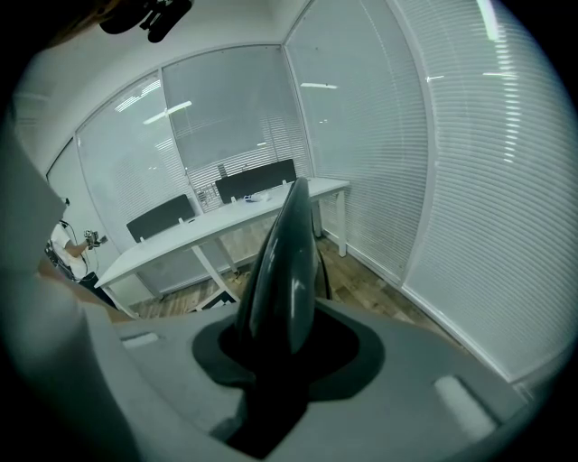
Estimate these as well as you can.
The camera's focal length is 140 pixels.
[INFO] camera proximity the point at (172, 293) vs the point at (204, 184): The point at (204, 184)
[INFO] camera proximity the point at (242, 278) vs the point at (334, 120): The point at (334, 120)
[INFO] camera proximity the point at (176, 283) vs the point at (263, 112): The point at (263, 112)
